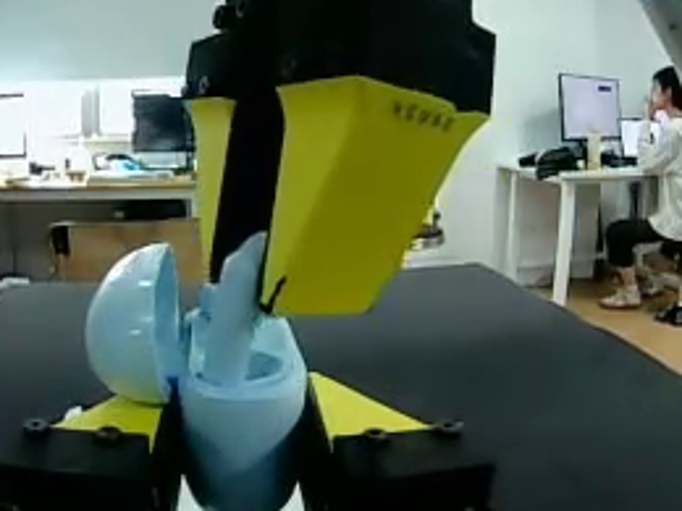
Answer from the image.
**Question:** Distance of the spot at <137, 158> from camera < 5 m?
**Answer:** Yes

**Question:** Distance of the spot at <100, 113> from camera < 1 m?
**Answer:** No

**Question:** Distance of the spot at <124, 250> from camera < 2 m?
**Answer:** Yes

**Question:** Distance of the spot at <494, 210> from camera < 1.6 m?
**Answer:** No

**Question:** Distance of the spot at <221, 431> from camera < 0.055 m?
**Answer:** No

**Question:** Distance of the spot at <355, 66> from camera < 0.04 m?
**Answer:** No

